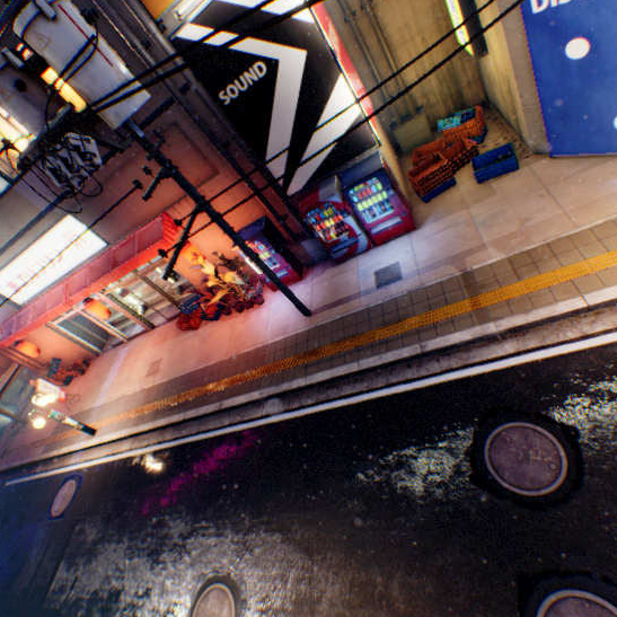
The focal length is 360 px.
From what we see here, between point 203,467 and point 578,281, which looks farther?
point 203,467

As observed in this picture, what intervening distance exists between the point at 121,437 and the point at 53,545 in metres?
3.29

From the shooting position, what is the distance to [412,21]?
9744 mm

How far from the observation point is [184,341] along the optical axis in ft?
42.5

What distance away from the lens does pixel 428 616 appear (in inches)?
203

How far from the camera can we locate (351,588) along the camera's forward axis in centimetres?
582

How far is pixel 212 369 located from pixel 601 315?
30.3 feet

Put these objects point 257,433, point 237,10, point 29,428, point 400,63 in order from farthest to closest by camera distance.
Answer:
point 29,428
point 400,63
point 257,433
point 237,10

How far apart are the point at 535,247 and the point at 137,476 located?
37.7ft

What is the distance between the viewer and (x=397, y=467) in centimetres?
651

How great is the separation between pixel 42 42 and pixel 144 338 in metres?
12.0

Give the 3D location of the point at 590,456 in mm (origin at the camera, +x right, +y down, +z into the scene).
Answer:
(3829, 2002, 5225)

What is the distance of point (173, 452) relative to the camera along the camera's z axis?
9990 mm

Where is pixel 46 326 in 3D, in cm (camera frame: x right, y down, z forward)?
(-1125, 76, 1495)

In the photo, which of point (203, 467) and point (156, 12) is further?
point (203, 467)

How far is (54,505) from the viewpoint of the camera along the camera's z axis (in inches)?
459

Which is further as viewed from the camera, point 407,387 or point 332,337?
point 332,337

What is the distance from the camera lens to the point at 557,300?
6490 mm

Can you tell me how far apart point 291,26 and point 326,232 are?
473 centimetres

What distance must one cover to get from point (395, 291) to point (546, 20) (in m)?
5.59

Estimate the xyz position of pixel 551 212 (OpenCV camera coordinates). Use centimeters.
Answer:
(497, -199, 763)

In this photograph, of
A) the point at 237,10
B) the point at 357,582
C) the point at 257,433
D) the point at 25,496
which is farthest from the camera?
the point at 25,496

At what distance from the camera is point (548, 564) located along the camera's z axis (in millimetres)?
4830
